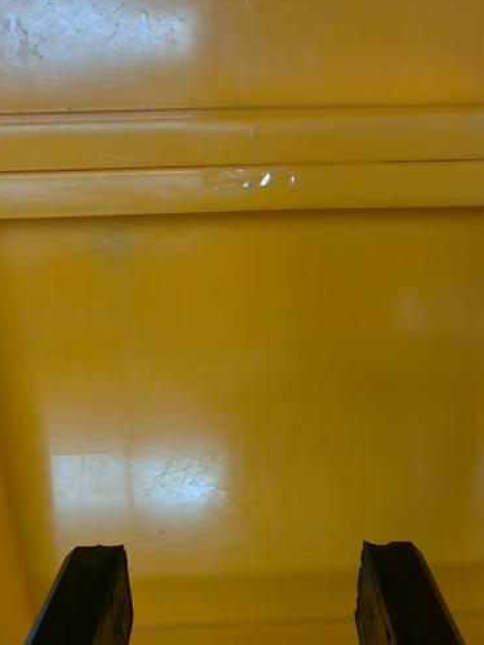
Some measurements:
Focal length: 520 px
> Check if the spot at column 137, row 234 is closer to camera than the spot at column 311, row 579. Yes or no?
yes
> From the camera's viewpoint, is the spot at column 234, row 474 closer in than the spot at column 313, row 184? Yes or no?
no
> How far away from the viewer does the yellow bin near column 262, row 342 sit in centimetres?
26.2
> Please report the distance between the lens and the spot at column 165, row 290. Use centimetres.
25.2
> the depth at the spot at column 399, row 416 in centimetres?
28.0
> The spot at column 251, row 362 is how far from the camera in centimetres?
26.6
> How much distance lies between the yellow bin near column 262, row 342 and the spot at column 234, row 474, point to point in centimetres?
8.1
